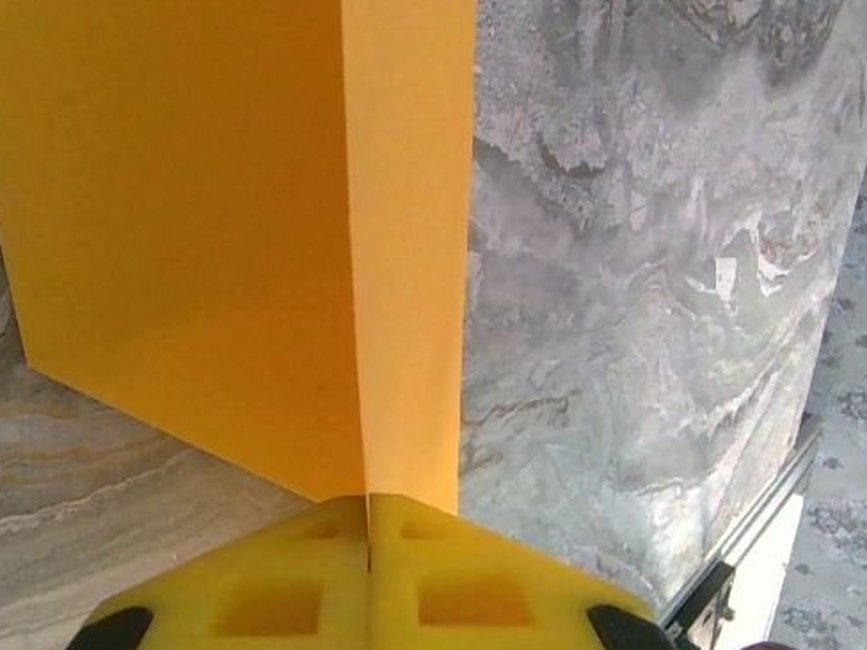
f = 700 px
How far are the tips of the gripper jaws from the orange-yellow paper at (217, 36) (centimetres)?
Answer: 6.5
